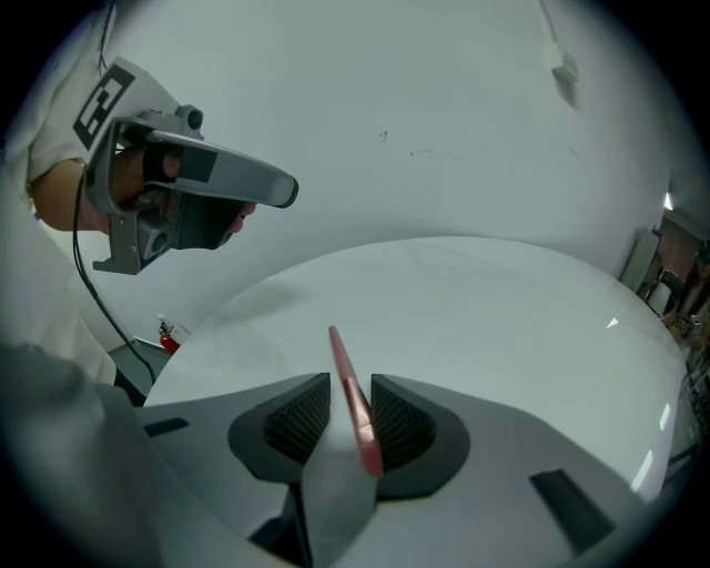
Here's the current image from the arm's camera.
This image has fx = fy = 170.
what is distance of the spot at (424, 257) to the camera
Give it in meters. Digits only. 0.283
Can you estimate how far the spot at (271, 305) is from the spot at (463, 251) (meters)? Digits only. 0.360
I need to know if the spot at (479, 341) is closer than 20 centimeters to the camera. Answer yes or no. yes
